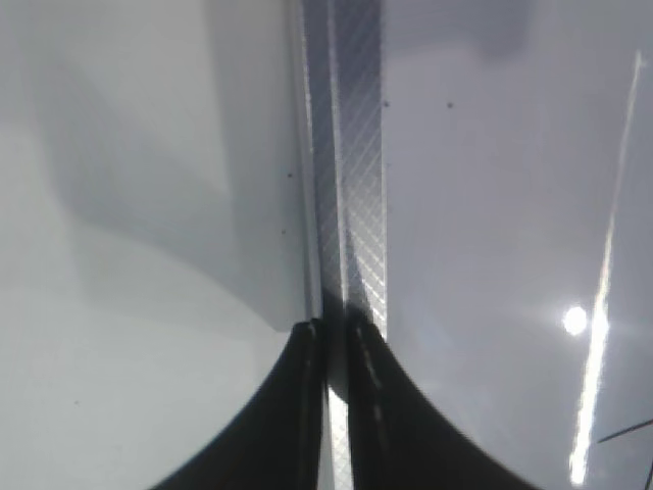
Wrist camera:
What's the length of the vector from the spot at (470, 82) to the spot at (192, 69) in mm?
Answer:
81 mm
What's the length of the vector from the spot at (433, 471) to the spot at (206, 264) in mm?
Answer:
109 mm
What's the length of the vector from the spot at (441, 36) to the spot at (64, 94) in mm?
Answer:
104 mm
Relative to the camera, is the spot at (192, 69) nearer than the spot at (206, 264)? (yes/no)
Answer:
yes
i need the depth for the spot at (470, 82)
(Unit: mm)
Answer:
150 mm
Which is nearest the camera out of the spot at (433, 471) and the spot at (64, 94)?
Answer:
the spot at (433, 471)
In this image, is the spot at (441, 36) over 300 mm away from the camera? (yes/no)
Answer:
no
Judge whether the spot at (392, 452) lies more than 55 mm away from the camera. (yes/no)
Answer:
yes
